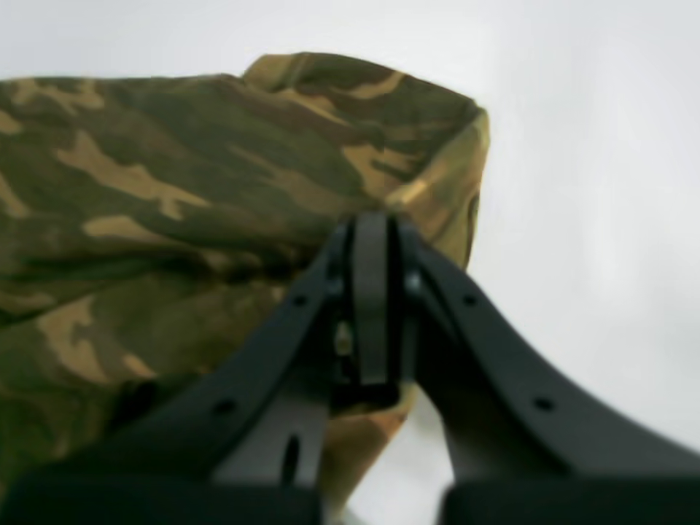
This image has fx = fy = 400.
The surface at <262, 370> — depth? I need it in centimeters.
6.8 centimeters

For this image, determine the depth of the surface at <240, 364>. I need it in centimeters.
7.1 centimeters

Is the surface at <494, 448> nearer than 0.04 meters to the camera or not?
No

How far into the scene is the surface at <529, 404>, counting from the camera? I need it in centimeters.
5.6 centimeters

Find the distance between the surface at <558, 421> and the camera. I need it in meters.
0.053 meters

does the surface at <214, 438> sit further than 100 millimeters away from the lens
No

